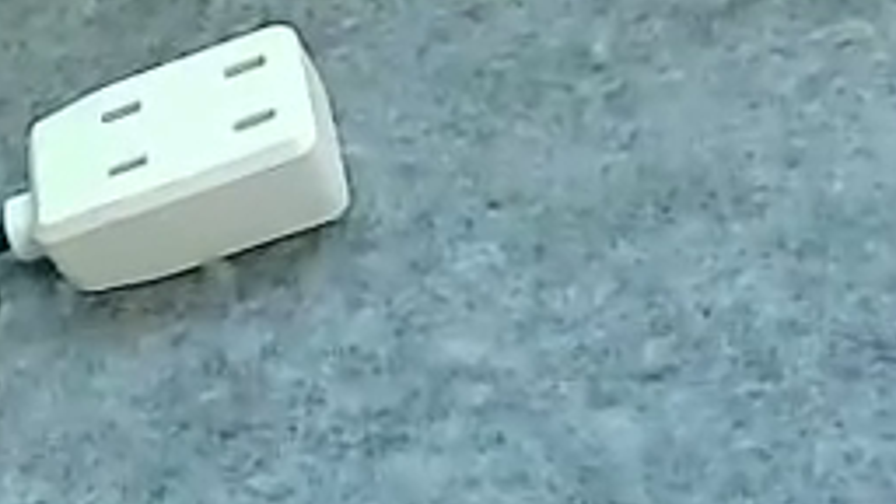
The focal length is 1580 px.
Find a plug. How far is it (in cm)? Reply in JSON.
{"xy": [201, 159], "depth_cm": 23.9}
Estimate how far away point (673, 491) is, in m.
0.21
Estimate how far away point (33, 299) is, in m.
0.26
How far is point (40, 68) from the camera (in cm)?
28.8
